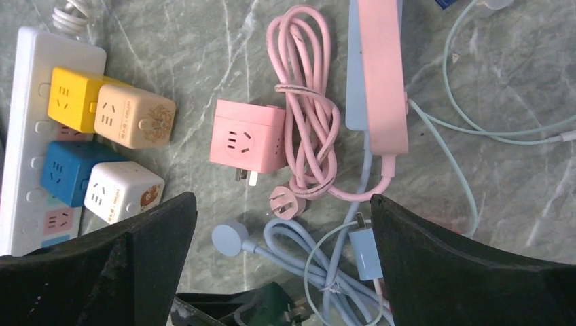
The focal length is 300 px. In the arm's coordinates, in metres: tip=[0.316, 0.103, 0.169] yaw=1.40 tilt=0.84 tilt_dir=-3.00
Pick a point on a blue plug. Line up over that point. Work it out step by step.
Blue plug: at (73, 156)
Where the gripper would land: (331, 172)
Gap right in the picture ≈ -0.279 m
Gap up in the picture ≈ 0.012 m
Picture right, in the arm's axes = (cos(yaw), sin(yaw)) = (cos(1.40), sin(1.40)) = (0.170, 0.985)
Picture up, in the arm's axes = (-sin(yaw), cos(yaw)) = (-0.985, 0.170)
Move = gap right × picture right + gap up × picture up = -0.279 × (0.170, 0.985) + 0.012 × (-0.985, 0.170) = (-0.059, -0.273) m
Target = tip + move = (0.316, 0.103) + (-0.059, -0.273) = (0.257, -0.170) m
Distance to move = √((-0.059)² + (-0.273)²) = 0.279 m
Already lined up (within 0.02 m)? 0.279 ≥ 0.02, so no
